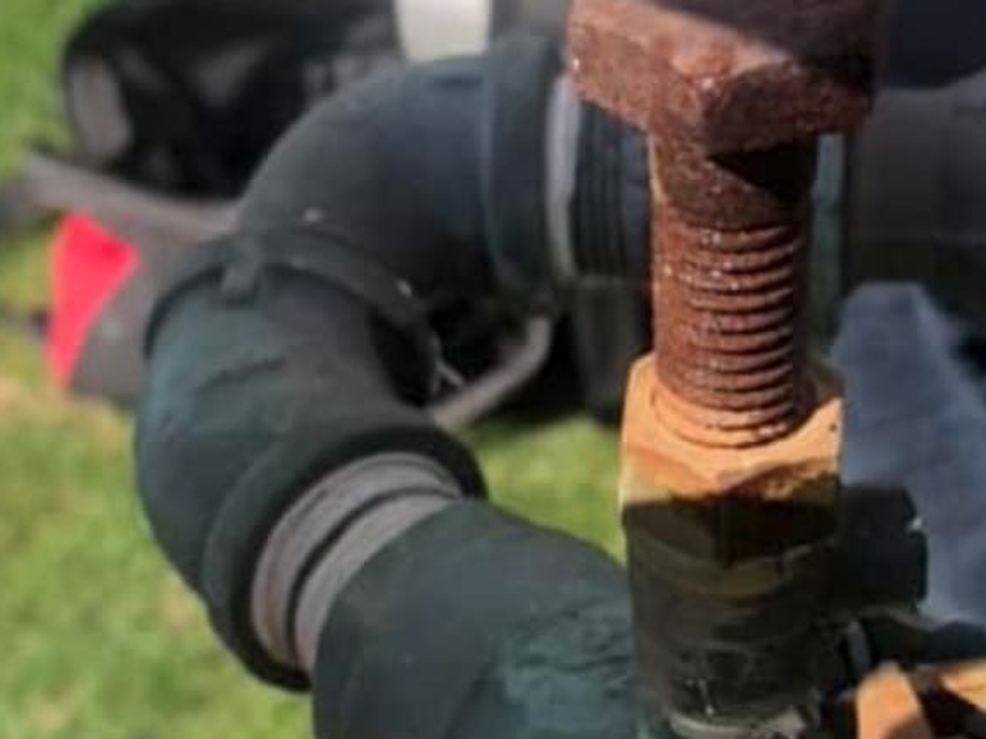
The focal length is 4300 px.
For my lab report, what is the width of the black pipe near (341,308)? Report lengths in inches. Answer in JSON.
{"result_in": 1.7}

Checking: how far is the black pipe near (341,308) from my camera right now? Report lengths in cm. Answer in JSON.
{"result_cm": 54.5}

